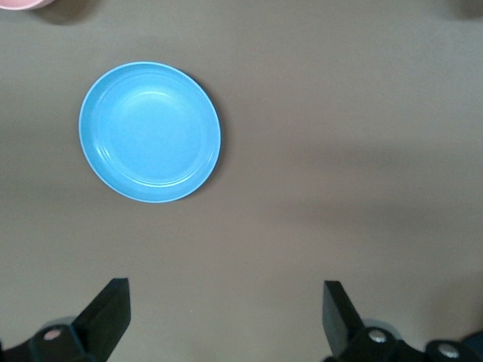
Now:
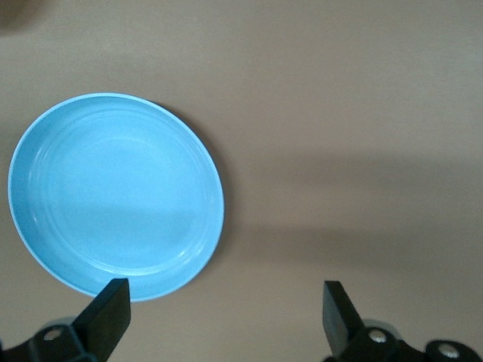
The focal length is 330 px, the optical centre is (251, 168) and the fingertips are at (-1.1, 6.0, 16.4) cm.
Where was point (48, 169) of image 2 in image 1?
[103, 114]
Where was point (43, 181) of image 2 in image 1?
[100, 123]
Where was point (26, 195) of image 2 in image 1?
[90, 132]
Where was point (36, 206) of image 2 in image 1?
[96, 139]
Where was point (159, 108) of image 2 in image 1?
[176, 70]
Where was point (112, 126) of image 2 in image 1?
[145, 84]
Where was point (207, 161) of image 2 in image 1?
[209, 107]
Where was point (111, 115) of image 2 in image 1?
[145, 77]
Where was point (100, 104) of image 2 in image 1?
[137, 70]
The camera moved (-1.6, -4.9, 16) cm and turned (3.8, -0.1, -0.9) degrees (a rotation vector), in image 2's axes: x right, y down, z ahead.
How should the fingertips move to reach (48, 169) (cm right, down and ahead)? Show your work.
In image 1: (103, 114)
Lens distortion: small
With the camera's turn undone = (103, 114) rotated by (-3.8, 0.1, 0.9) degrees = (106, 134)
Parallax in x = 106 - 48 = 58 px
Pixels from centre = 106 - 251 = -145 px
Depth = (focal length * move right - pixels from centre * move ahead) / parallax = (330 * (-1.6) - (-145) * 16) / 58 = (-528 - (-2320)) / 58 = 1792 / 58 = 30.9 cm
Right of the camera: about -19.2 cm
Down from the camera: about 0.1 cm
Offset = (right, down, depth) - fingertips = (-19.2, 0.1, 30.9) - (-1.1, 6.0, 16.4) = (-18.1, -5.9, 14.5) cm
Would closing now pinch that exact spot? no
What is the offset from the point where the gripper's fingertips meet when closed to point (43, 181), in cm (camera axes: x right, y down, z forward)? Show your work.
In image 1: (100, 123)
Lens distortion: small
With the camera's turn undone = (100, 123) rotated by (-3.8, 0.1, 0.9) degrees = (102, 143)
Parallax in x = 102 - 43 = 59 px
Pixels from centre = 102 - 251 = -149 px
Depth = (focal length * move right - pixels from centre * move ahead) / parallax = (330 * (-1.6) - (-149) * 16) / 59 = (-528 - (-2384)) / 59 = 1856 / 59 = 31.5 cm
Right of the camera: about -20.1 cm
Down from the camera: about 1.2 cm
Offset = (right, down, depth) - fingertips = (-20.1, 1.2, 31.5) - (-1.1, 6.0, 16.4) = (-19.0, -4.8, 15.1) cm
Would closing now pinch that exact spot? no
